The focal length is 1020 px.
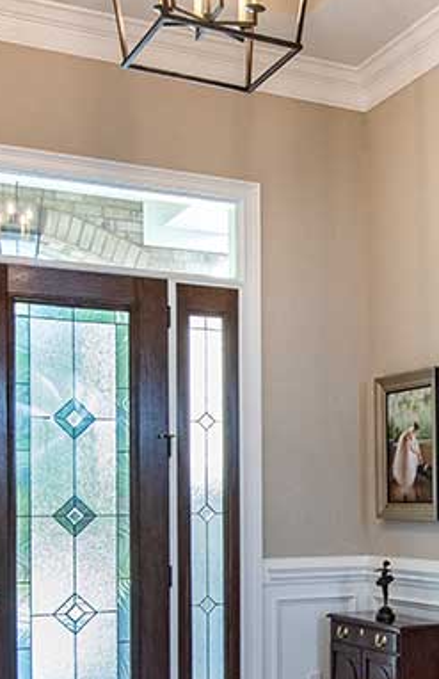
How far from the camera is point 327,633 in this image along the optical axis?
5364 mm

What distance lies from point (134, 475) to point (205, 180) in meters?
1.58

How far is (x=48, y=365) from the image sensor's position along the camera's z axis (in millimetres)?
4988

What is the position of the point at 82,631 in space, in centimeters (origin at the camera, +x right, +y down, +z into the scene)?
(-67, 142, 487)

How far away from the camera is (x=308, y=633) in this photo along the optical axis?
5334mm

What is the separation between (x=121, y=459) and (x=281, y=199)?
167 centimetres

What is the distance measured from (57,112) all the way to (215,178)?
0.86 metres

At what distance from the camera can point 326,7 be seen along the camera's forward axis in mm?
5179

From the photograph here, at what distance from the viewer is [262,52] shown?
18.4ft

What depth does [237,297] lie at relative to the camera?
5.44 meters

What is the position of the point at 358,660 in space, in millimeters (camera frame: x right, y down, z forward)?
(693, 1601, 4929)

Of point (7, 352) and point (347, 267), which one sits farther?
point (347, 267)

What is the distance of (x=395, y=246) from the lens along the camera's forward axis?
18.3 ft

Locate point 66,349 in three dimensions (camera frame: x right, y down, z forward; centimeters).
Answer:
(-74, 5, 503)

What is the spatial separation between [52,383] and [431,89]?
2423 millimetres

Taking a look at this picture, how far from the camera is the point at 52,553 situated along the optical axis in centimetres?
486

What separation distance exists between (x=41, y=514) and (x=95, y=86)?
2136mm

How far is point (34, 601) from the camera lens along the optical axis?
4.79 m

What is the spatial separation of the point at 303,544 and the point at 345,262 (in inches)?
62.8
